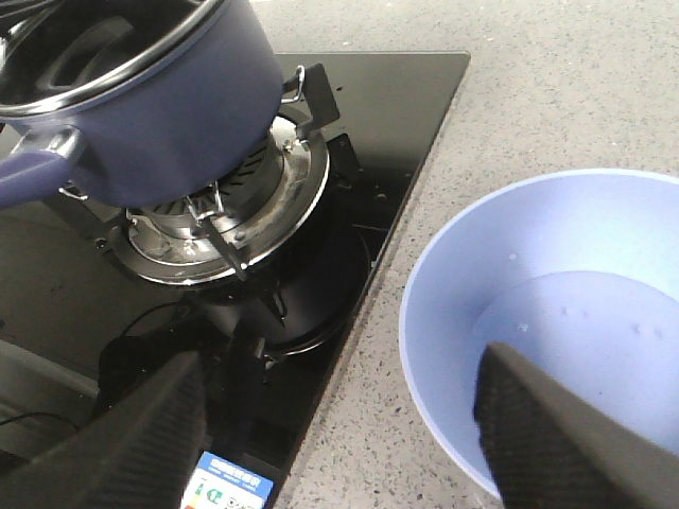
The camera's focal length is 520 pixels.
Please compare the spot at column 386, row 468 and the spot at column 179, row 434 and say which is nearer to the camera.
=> the spot at column 179, row 434
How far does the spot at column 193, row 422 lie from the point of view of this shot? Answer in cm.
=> around 10.4 centimetres
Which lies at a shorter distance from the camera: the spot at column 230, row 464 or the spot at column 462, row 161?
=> the spot at column 230, row 464
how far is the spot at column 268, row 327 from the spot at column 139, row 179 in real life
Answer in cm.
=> around 11.4 centimetres
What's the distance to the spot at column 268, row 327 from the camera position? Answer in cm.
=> around 31.9 centimetres
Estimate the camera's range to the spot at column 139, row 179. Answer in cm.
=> around 29.2 centimetres
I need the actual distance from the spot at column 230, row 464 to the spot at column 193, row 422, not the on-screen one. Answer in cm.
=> around 18.8 centimetres
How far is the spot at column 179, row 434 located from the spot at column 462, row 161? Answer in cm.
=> around 30.0 centimetres
